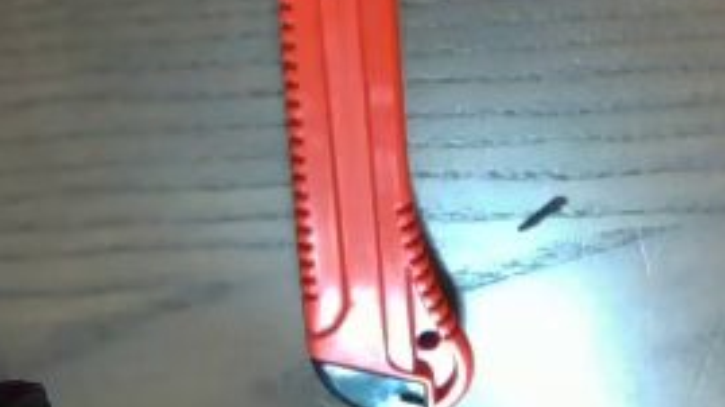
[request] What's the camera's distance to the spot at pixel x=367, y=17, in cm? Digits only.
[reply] 17.3
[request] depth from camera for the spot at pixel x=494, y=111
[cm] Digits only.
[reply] 19.5
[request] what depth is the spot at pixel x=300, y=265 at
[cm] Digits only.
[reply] 19.9
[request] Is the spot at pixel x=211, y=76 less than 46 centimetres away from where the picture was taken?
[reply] yep
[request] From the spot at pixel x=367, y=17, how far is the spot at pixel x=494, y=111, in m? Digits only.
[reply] 0.039
